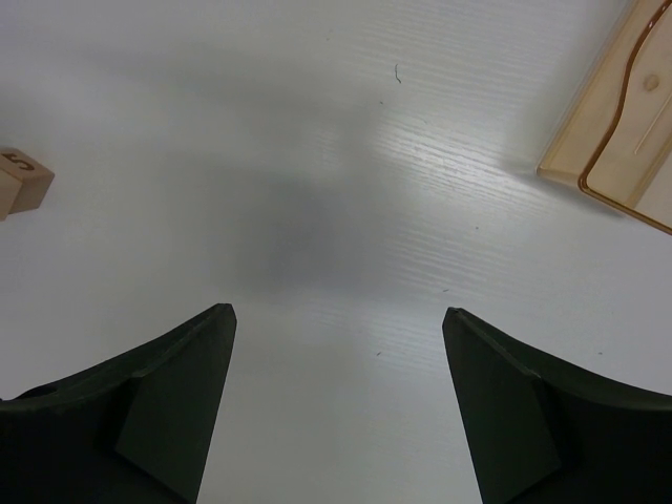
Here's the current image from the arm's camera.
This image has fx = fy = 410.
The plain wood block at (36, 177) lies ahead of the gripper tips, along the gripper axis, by 13.3 cm.
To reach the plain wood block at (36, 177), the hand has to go left.
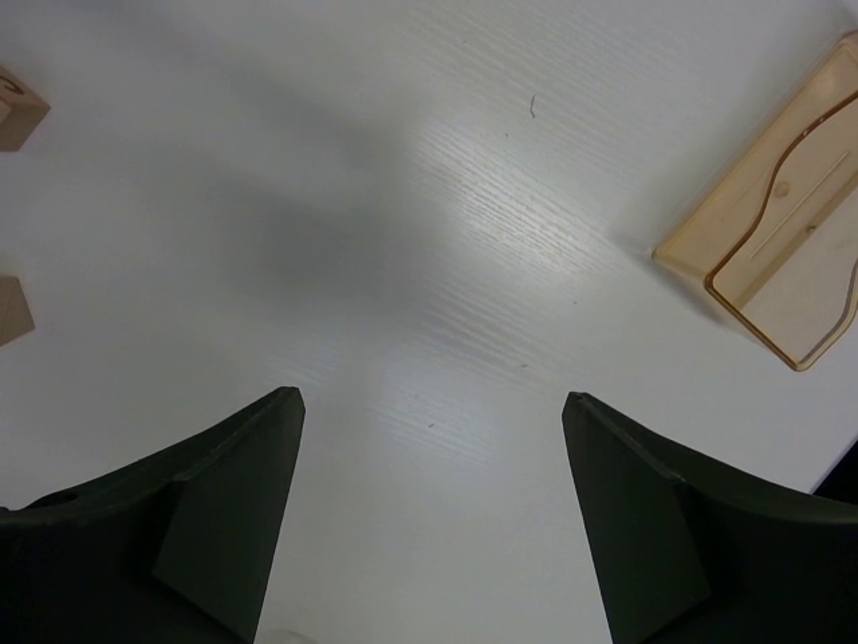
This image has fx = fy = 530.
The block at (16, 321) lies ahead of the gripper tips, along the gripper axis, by 10.3 cm.
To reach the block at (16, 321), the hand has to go left.
